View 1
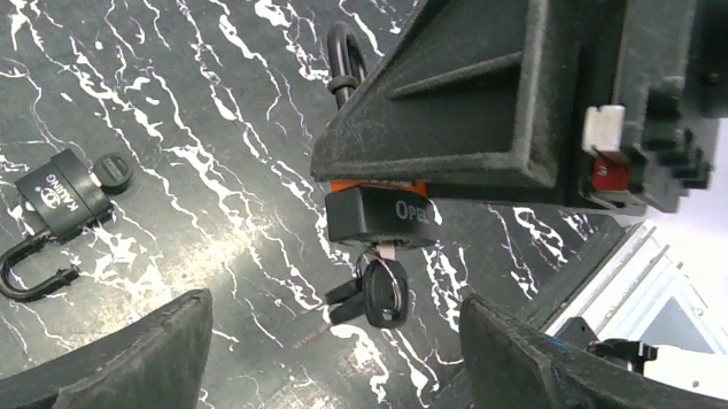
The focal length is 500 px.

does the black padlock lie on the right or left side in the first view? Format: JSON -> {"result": "left"}
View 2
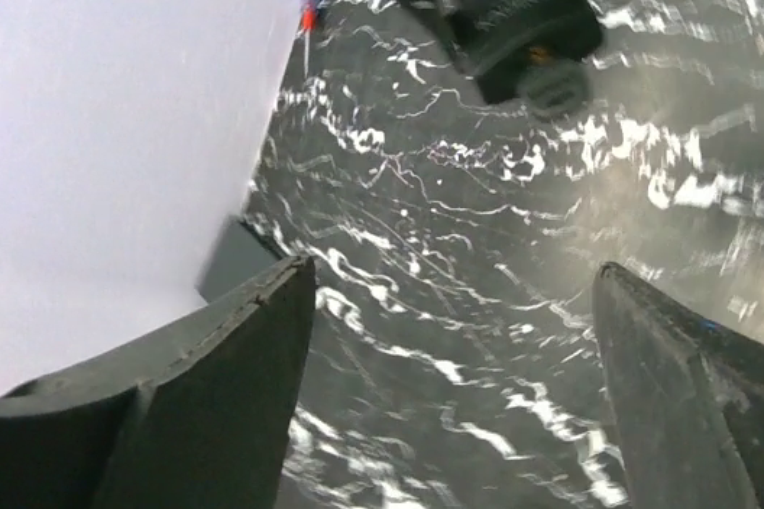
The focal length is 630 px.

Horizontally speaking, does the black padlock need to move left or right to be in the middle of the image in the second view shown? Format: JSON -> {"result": "left"}
